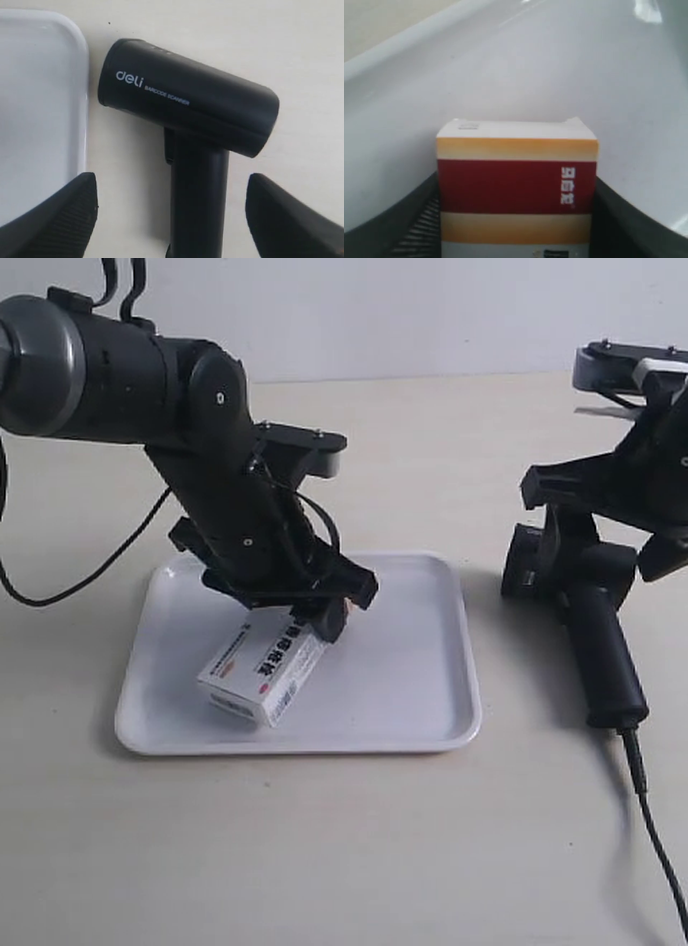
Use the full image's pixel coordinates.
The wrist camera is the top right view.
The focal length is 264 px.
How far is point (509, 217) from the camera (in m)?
0.094
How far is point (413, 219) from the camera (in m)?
0.075
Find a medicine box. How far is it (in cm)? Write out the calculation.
Location: (516, 185)
Edges: (439, 188), (594, 188)
Size in pixels = 594 - 439 = 155 px
True size: about 5.5 cm
Depth = focal length * true size / size in pixels = 264 * 5.5 / 155 = 9.4 cm
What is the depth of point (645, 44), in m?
0.141
